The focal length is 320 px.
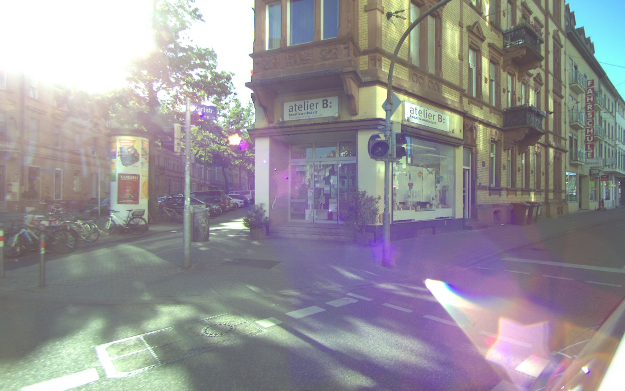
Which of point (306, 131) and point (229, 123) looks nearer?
point (306, 131)

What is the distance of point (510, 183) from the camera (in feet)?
54.2

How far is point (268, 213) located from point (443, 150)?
24.1ft

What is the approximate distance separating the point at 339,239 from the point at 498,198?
33.4 feet

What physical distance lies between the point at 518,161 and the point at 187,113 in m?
17.2

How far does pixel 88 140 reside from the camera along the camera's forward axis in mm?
34562

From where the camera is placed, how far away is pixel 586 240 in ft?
38.1

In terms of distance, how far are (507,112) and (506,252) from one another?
961 centimetres

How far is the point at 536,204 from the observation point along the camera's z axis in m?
16.1

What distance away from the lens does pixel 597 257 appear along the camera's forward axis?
818 centimetres

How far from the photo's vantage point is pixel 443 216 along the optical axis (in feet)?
40.0

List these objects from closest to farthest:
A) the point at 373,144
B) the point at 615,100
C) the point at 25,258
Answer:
1. the point at 373,144
2. the point at 25,258
3. the point at 615,100

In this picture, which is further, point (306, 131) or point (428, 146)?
point (428, 146)

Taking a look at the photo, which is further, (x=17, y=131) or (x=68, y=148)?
(x=68, y=148)

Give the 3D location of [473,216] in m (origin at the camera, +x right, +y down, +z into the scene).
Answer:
(7.04, 1.02, 13.80)

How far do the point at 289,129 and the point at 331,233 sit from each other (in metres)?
3.36

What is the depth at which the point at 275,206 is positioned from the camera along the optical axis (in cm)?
1082

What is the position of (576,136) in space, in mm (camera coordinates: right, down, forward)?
(21252, -4201, 25571)

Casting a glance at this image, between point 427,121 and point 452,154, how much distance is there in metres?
2.35

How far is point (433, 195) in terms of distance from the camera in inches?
472

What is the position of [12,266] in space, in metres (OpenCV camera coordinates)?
(-6.68, 1.62, 7.31)

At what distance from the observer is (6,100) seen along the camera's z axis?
2472 centimetres

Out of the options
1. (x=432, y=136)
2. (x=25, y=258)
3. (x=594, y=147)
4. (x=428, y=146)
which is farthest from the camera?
(x=594, y=147)
